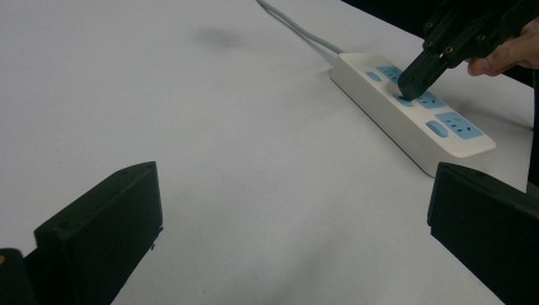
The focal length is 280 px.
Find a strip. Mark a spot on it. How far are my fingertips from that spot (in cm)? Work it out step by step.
Where the fingertips would meet: pixel (293, 171), depth ≈ 11.4 cm
Strip: pixel (380, 94), depth ≈ 26.4 cm
Ahead = object depth - fingertip depth = 26.4 - 11.4 = 15.0 cm
Right of the fingertips ≈ 9.7 cm
Down from the fingertips ≈ -6.3 cm
Distance = √(ahead² + right² + down²) = √(15.0² + 9.7² + (-6.3)²) = 18.9 cm
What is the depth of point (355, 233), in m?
0.179
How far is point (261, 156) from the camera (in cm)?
20.8
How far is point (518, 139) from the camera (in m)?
0.322
